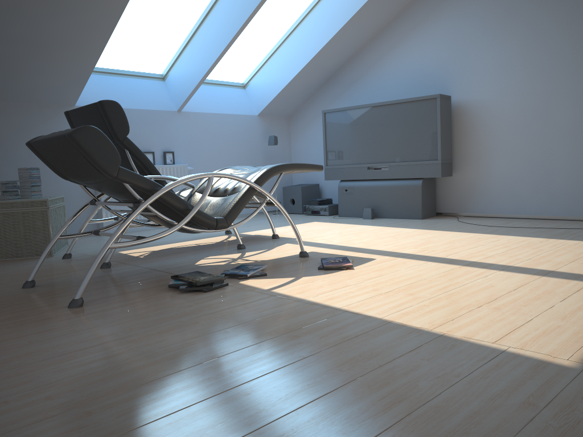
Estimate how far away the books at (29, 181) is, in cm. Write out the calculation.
Opposite edges: (29, 167), (29, 198)
Real span: about 29.7 cm
Span in pixels = 198 - 167 = 31 px
Focal length: about 500 px
Distance = focal length * real span / span in pixels = 500 * 29.7 / 31 = 479.0 cm
